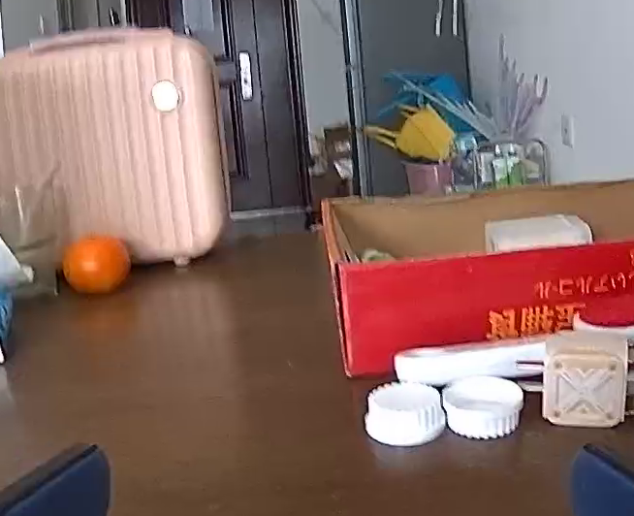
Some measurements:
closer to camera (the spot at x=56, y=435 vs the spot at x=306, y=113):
The spot at x=56, y=435.
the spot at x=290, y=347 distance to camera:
49.1 centimeters.
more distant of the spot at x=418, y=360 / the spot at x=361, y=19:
The spot at x=361, y=19.
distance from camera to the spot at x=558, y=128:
215.5 centimeters.
